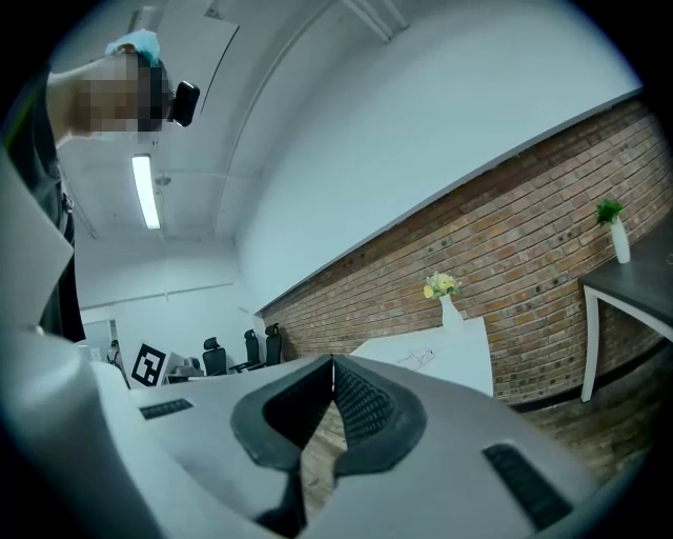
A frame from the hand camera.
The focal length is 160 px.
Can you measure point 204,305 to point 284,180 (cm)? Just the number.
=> 234.8
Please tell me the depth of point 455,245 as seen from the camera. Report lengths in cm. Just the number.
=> 72.2
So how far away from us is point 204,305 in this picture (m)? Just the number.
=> 2.168
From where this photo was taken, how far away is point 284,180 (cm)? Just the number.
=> 147.9
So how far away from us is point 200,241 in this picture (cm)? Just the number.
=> 245.0
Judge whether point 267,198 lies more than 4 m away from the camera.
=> no
